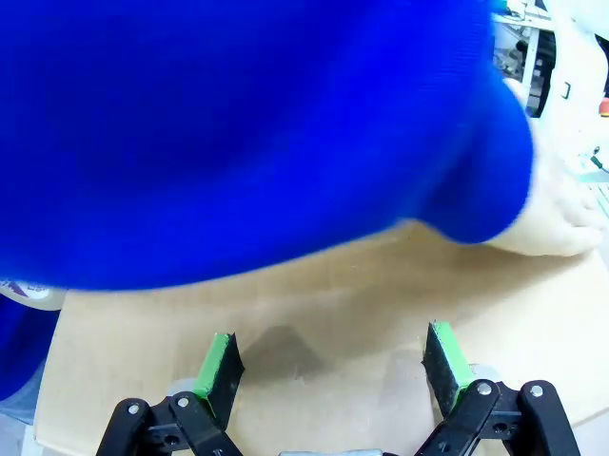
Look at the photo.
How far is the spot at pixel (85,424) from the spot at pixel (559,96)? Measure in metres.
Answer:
As the crow flies, the spot at pixel (85,424) to the spot at pixel (559,96) is 0.767 m.
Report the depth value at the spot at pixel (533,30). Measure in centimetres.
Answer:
In this image, the depth of the spot at pixel (533,30) is roughly 116.1 cm.
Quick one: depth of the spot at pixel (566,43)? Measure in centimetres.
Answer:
In this image, the depth of the spot at pixel (566,43) is roughly 41.4 cm.
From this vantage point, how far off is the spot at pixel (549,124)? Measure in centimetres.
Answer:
The spot at pixel (549,124) has a depth from the camera of 54.1 cm.
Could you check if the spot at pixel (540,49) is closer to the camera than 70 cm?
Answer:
no
